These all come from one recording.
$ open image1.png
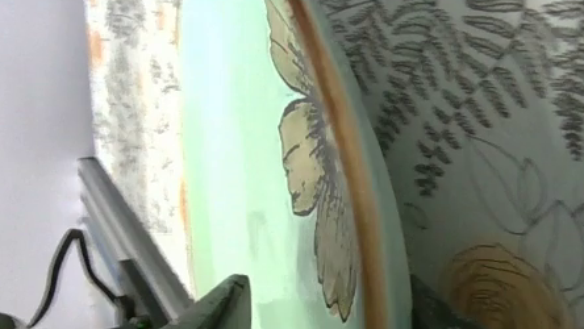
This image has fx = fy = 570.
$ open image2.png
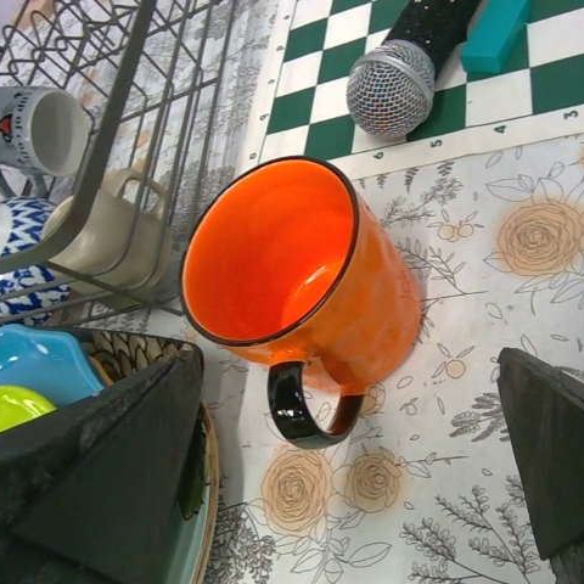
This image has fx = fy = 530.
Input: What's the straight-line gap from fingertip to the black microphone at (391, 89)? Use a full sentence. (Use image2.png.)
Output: Measured from the fingertips, the black microphone at (391, 89) is 192 millimetres away.
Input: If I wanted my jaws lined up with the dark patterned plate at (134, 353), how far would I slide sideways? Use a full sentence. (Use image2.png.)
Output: The left-right offset of the dark patterned plate at (134, 353) with respect to the end effector is 122 millimetres left.
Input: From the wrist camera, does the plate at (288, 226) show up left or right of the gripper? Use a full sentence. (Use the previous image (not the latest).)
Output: The plate at (288, 226) lies to the gripper's left.
